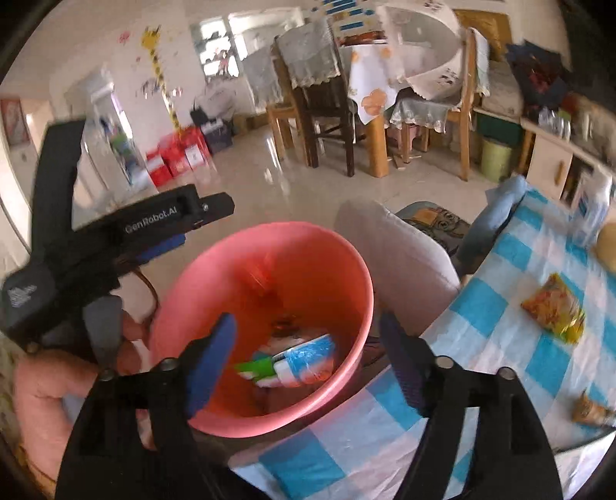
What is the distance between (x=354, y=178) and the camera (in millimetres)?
1324

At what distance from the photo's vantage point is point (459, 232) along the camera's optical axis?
0.51m

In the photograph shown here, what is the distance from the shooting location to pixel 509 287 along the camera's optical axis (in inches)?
7.50

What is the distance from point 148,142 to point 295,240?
10.032ft

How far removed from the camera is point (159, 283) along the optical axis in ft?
3.38

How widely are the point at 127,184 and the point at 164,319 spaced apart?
364.6cm

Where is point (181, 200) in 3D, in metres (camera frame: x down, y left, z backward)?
(-0.026, 0.062, -0.101)

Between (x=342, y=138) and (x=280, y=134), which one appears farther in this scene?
(x=280, y=134)

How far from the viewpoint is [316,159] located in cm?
150.4

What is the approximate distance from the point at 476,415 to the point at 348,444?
10.7 centimetres

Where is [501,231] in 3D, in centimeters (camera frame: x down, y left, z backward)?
(-3.2, -27.7, -25.8)

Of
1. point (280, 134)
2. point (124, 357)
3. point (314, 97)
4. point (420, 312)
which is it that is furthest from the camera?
point (280, 134)

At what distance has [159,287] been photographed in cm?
100.6

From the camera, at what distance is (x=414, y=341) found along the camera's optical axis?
85mm

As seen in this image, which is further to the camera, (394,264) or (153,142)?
(153,142)

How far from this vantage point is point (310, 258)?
0.876 feet

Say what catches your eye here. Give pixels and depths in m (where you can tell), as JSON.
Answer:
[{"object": "checked cloth", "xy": [481, 319], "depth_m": 0.178}, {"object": "yellow packet", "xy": [554, 308]}, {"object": "pink bin", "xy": [347, 269], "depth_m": 0.221}, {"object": "blue-and-white wrapper", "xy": [304, 360]}]

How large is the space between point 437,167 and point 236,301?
1440 millimetres
